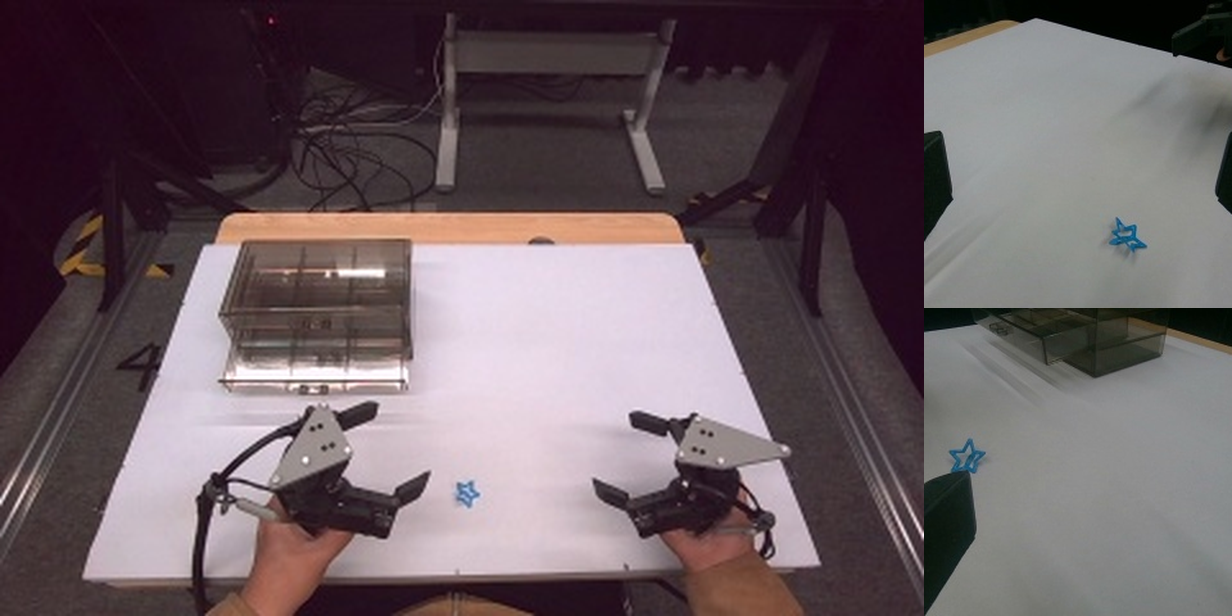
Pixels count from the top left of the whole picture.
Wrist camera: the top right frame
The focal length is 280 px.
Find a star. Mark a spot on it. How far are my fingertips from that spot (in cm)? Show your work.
Where the fingertips would meet: at (1076, 141), depth ≈ 10.8 cm
Star: at (1125, 235), depth ≈ 22.2 cm
Ahead = object depth - fingertip depth = 22.2 - 10.8 = 11.4 cm
Right of the fingertips ≈ 4.5 cm
Down from the fingertips ≈ 7.0 cm
Straight-line distance = sqrt(ahead^2 + right^2 + down^2) = sqrt(11.4^2 + 4.5^2 + 7.0^2) = 14.1 cm
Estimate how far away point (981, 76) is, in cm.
41.8
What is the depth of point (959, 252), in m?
0.21
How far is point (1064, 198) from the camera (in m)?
0.25
